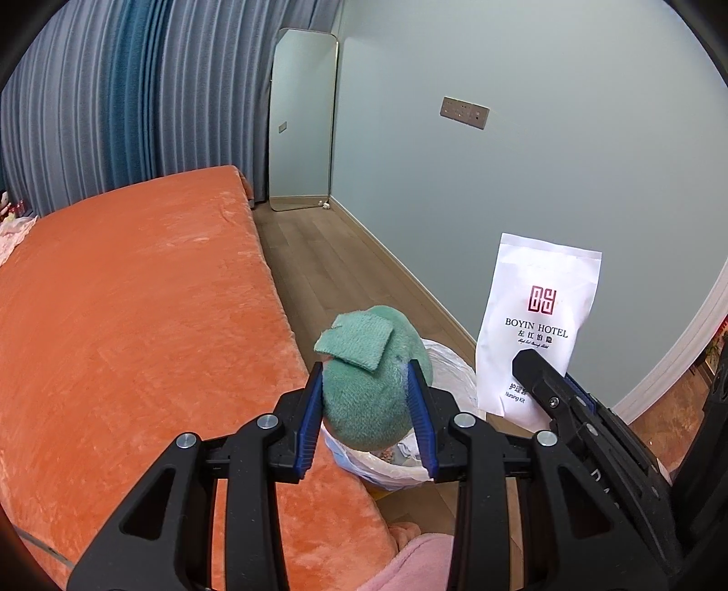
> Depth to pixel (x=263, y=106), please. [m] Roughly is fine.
Around 1.53 meters.
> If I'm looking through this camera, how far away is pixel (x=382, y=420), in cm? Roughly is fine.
About 11 centimeters.
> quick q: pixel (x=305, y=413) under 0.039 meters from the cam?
No.
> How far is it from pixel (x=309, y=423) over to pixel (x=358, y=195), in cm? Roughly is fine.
Around 185 centimeters.
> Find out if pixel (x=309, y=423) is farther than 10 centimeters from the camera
No.
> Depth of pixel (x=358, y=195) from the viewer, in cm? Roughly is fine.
I'd estimate 179 centimeters.
